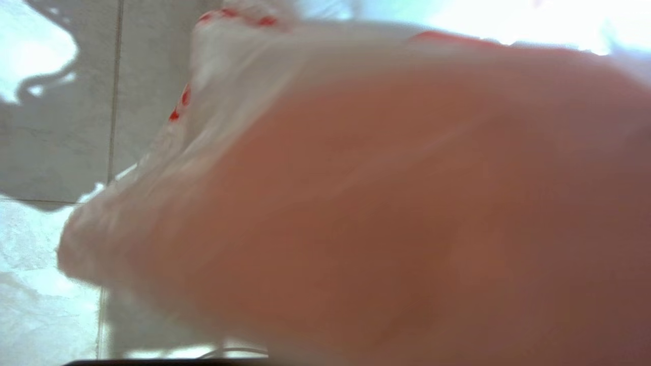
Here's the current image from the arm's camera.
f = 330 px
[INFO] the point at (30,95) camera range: 11.1 in
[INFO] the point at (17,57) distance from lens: 10.6 in
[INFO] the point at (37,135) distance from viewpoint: 11.6 in
